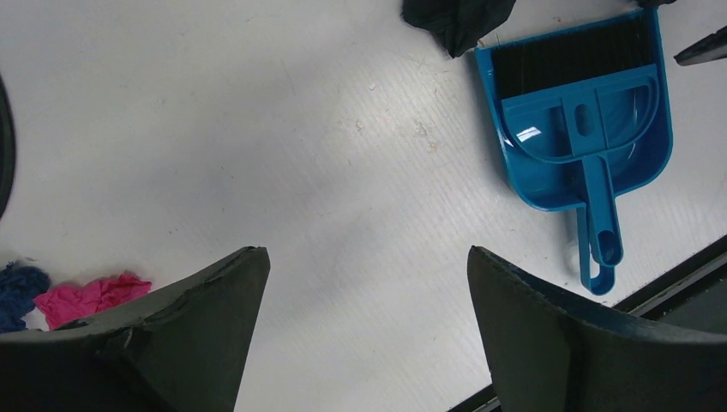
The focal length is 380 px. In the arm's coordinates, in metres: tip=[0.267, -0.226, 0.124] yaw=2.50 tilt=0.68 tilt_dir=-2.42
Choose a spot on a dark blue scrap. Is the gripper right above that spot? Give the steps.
Dark blue scrap: at (23, 279)
Where the gripper would land: (346, 204)
Error right in the picture ≈ -0.201 m
Error up in the picture ≈ -0.039 m
Picture right, in the arm's axes = (cos(yaw), sin(yaw)) = (cos(2.50), sin(2.50)) = (-0.801, 0.598)
Picture up, in the arm's axes = (-sin(yaw), cos(yaw)) = (-0.598, -0.801)
Move = error right × picture right + error up × picture up = -0.201 × (-0.801, 0.598) + (-0.039) × (-0.598, -0.801) = (0.184, -0.089) m
Target = tip + move = (0.267, -0.226) + (0.184, -0.089) = (0.451, -0.315) m
Length of the move = √(0.184² + (-0.089)²) = 0.204 m
Lined up (within 0.02 m)? 0.204 ≥ 0.02, so no
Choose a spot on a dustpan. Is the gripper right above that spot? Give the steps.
Dustpan: at (584, 130)
Where the gripper would land: (346, 204)
Error right in the picture ≈ 0.155 m
Error up in the picture ≈ 0.050 m
Picture right, in the arm's axes = (cos(yaw), sin(yaw)) = (cos(2.50), sin(2.50)) = (-0.801, 0.598)
Picture up, in the arm's axes = (-sin(yaw), cos(yaw)) = (-0.598, -0.801)
Move = error right × picture right + error up × picture up = 0.155 × (-0.801, 0.598) + 0.050 × (-0.598, -0.801) = (-0.154, 0.053) m
Target = tip + move = (0.267, -0.226) + (-0.154, 0.053) = (0.113, -0.173) m
Length of the move = √((-0.154)² + 0.053²) = 0.163 m
Lined up (within 0.02 m)? 0.163 ≥ 0.02, so no
